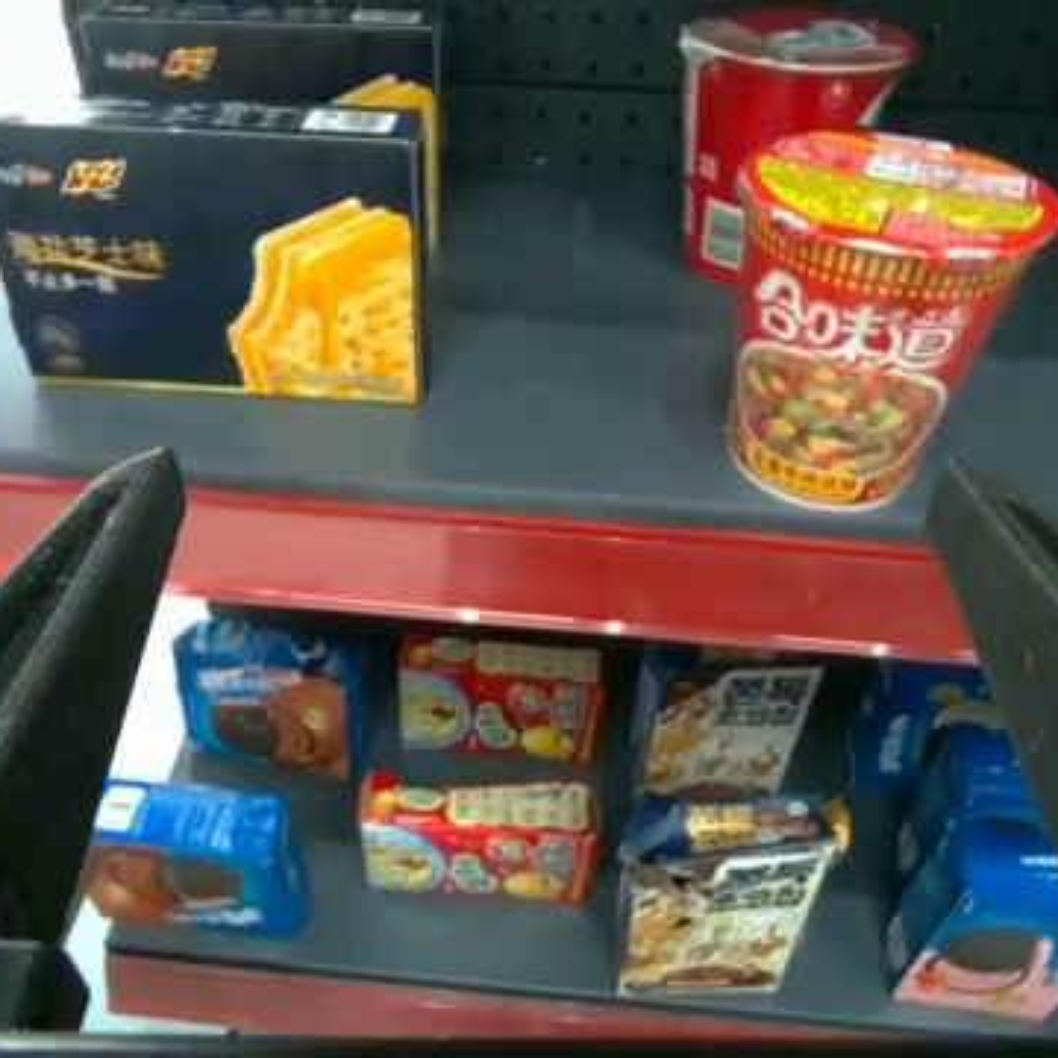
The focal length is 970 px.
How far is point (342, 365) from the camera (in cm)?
36.2
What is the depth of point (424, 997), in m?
0.584
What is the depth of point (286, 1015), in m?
0.608
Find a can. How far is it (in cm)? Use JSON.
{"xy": [900, 224], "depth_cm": 26.8}
